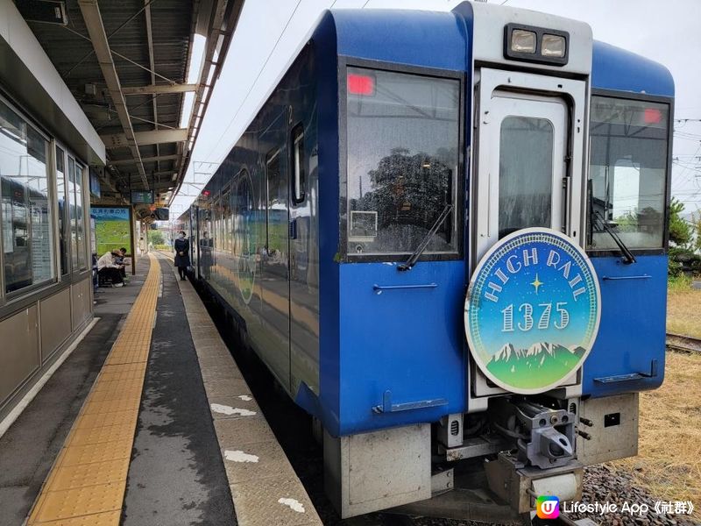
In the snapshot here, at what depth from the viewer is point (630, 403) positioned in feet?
10.1

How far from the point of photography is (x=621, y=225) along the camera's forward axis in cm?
295

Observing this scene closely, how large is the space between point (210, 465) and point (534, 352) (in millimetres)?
2203

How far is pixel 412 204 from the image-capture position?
2463mm

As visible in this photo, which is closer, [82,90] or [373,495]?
[373,495]

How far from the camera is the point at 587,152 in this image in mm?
2723

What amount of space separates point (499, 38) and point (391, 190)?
1.02 metres

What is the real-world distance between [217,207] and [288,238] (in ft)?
16.4

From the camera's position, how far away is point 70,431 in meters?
3.71

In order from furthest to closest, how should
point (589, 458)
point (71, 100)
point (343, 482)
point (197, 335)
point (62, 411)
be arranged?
point (197, 335) → point (71, 100) → point (62, 411) → point (589, 458) → point (343, 482)

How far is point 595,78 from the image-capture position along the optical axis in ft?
9.02

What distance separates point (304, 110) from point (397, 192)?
794 mm

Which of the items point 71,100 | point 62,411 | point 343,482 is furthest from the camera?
point 71,100

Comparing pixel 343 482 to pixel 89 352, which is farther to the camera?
pixel 89 352

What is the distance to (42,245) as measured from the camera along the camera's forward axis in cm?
556

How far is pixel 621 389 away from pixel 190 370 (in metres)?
4.34

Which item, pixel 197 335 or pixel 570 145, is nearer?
pixel 570 145

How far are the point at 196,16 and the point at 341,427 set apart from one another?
19.2ft

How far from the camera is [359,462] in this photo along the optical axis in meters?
2.46

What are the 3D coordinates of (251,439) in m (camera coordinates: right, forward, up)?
(-0.73, 3.47, -1.30)

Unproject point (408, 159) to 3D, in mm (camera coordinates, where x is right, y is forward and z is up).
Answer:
(304, 2451, 542)

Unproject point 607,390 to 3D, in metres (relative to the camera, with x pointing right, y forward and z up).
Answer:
(1.58, 2.88, -0.78)

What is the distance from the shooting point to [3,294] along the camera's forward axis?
4.01m
